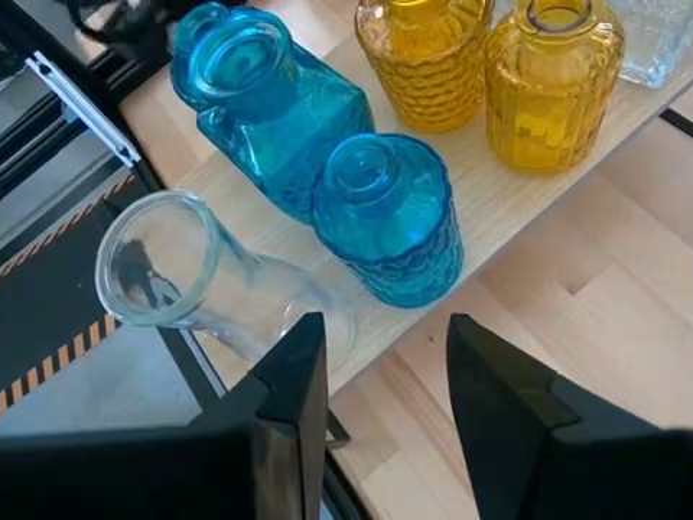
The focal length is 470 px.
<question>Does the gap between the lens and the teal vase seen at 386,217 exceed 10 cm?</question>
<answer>yes</answer>
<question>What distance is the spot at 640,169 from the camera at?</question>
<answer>39.9 cm</answer>
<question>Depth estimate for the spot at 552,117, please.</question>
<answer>22.3 cm</answer>
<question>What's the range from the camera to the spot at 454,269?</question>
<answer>25.0 cm</answer>
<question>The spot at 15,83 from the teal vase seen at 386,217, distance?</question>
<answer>248.9 cm</answer>
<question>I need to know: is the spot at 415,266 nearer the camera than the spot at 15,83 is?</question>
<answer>yes</answer>
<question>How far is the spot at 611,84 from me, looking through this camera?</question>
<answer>21.6 cm</answer>
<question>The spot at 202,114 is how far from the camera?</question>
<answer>22.7 cm</answer>
